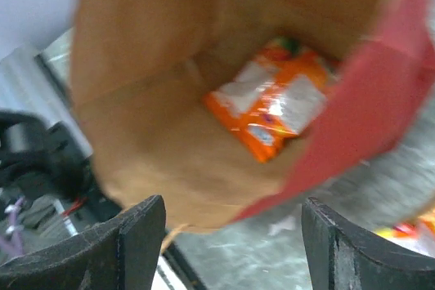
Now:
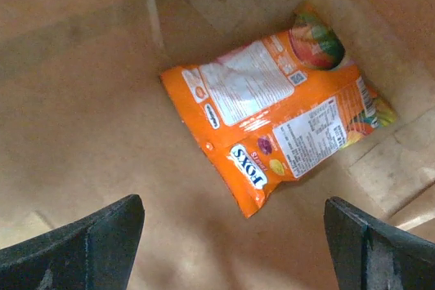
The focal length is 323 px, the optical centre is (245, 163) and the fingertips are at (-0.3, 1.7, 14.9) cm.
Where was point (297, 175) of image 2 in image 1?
[295, 131]
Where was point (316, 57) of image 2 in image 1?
[283, 55]
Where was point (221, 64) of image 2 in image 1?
[234, 81]
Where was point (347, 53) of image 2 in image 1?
[305, 45]
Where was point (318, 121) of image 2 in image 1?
[298, 92]
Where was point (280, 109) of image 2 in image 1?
[270, 93]
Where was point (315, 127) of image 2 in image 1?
[297, 97]
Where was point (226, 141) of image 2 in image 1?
[243, 123]
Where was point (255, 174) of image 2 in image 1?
[265, 137]
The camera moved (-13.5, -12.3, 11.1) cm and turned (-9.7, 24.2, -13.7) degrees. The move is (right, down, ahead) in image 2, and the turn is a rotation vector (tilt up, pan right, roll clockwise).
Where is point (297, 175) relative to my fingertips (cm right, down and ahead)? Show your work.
Match in image 1: (295, 131)
Lens distortion: small
Without the rotation = (295, 131) rotated by (9.7, -24.2, 13.7) degrees = (170, 69)
Disparity in x = 170 - 297 = -127 px
Pixels from centre = 170 - 245 = -75 px
Depth = (focal length * move right - pixels from centre * move ahead) / disparity = (323 * (-13.5) - (-75) * 11.1) / (-127) = (-4360.5 - (-832.5)) / (-127) = -3528 / (-127) = 27.8 cm
Right of the camera = (x - centre x) * depth / focal length = (297 - 245) * 27.8 / 323 = 4.5 cm
Down from the camera = (y - centre y) * depth / focal length = (175 - 163) * 27.8 / 323 = 1.0 cm
From the fingertips = (right, down, depth) - fingertips = (4.5, 1.0, 27.8) - (-0.3, 1.7, 14.9) = (4.8, -0.7, 12.9) cm
If I closed now, would that point be between the fingertips? no
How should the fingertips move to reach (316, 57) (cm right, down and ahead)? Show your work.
Match in image 1: (283, 55)
Lens distortion: small
Without the rotation = (283, 55) rotated by (9.7, -24.2, 13.7) degrees = (177, -17)
Disparity in x = 177 - 316 = -139 px
Pixels from centre = 177 - 245 = -68 px
Depth = (focal length * move right - pixels from centre * move ahead) / disparity = (323 * (-13.5) - (-68) * 11.1) / (-139) = (-4360.5 - (-754.8)) / (-139) = -3605.7 / (-139) = 25.9 cm
Right of the camera = (x - centre x) * depth / focal length = (316 - 245) * 25.9 / 323 = 5.7 cm
Down from the camera = (y - centre y) * depth / focal length = (57 - 163) * 25.9 / 323 = -8.5 cm
From the fingertips = (right, down, depth) - fingertips = (5.7, -8.5, 25.9) - (-0.3, 1.7, 14.9) = (6.0, -10.2, 11.0) cm
If I closed now, would that point be between the fingertips? no
